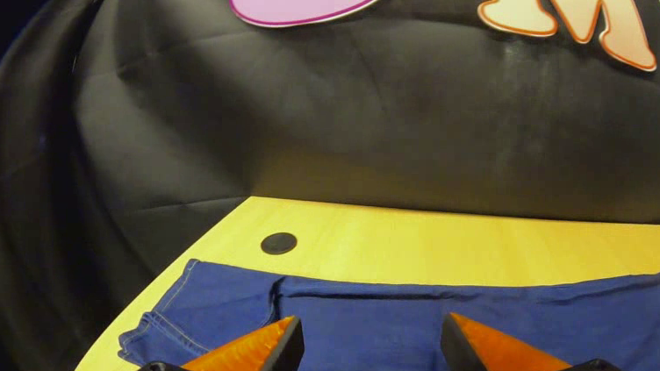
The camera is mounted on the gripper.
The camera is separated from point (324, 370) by 18 cm.
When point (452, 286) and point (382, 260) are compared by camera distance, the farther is point (382, 260).
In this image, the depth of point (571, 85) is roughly 26 cm.
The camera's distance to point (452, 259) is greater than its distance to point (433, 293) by 7 cm.
